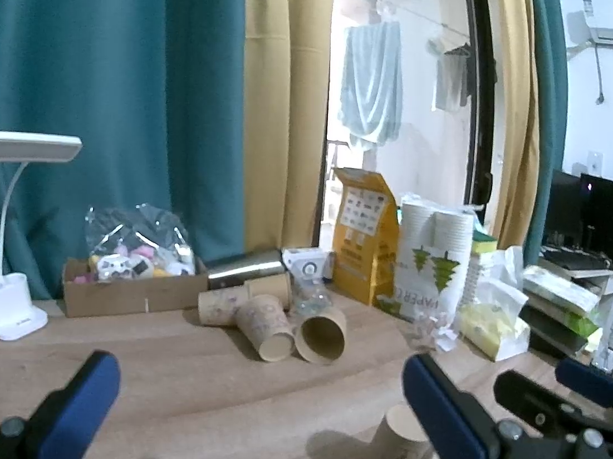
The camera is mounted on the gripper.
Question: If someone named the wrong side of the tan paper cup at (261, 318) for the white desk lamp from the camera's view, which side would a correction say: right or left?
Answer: Left

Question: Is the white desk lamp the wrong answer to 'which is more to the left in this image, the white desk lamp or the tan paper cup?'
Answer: No

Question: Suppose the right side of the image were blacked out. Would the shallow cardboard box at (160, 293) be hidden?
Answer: No

